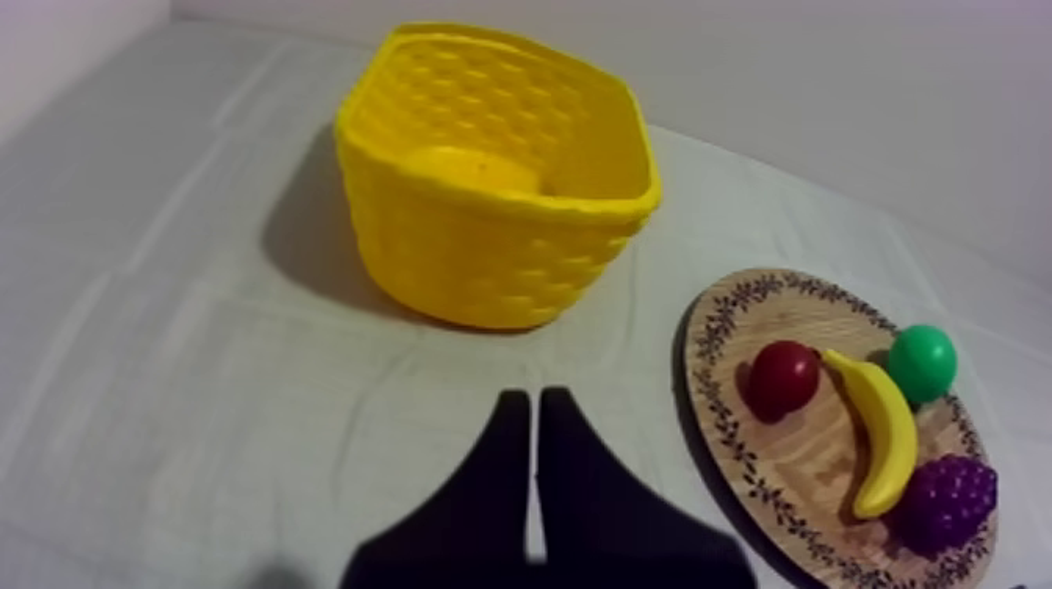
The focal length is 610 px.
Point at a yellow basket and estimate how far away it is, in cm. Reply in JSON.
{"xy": [512, 227], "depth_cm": 31.4}
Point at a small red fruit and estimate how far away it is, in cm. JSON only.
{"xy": [783, 376], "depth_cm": 38.3}
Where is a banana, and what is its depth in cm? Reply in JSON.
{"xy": [874, 393], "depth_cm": 40.7}
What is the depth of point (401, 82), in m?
0.45
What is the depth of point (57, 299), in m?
0.30
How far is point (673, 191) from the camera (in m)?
0.59
